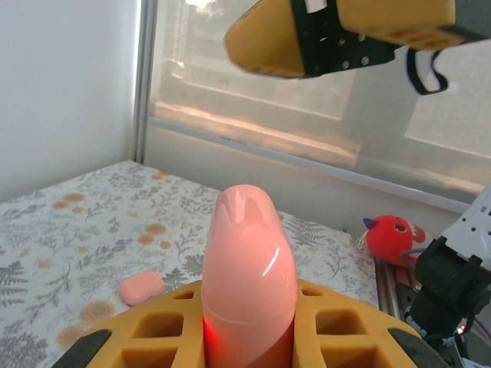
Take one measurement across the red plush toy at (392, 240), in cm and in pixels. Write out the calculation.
Physical size ~ 9.6 cm
Edges: (382, 260), (403, 219)
Size in pixels = sqrt((403 - 382)**2 + (260 - 219)**2) = 46 px
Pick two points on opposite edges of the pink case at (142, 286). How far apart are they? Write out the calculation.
Physical size ~ 5.7 cm
Edges: (121, 296), (161, 279)
Size in pixels = sqrt((161 - 121)**2 + (296 - 279)**2) = 43 px
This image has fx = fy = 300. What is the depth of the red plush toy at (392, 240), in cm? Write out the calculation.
Distance from the camera = focal length * physical size / size in pixels = 300 * 9.6 / 46 = 62.6 cm
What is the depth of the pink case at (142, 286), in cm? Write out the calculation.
Distance from the camera = focal length * physical size / size in pixels = 300 * 5.7 / 43 = 39.8 cm
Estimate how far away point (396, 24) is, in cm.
11.0
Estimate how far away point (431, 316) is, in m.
0.44
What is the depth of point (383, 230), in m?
0.61
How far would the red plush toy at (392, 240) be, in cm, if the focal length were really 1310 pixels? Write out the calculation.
Distance from the camera = focal length * physical size / size in pixels = 1310 * 9.6 / 46 = 273.4 cm
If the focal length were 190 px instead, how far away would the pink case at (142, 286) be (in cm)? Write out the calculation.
Distance from the camera = focal length * physical size / size in pixels = 190 * 5.7 / 43 = 25.2 cm
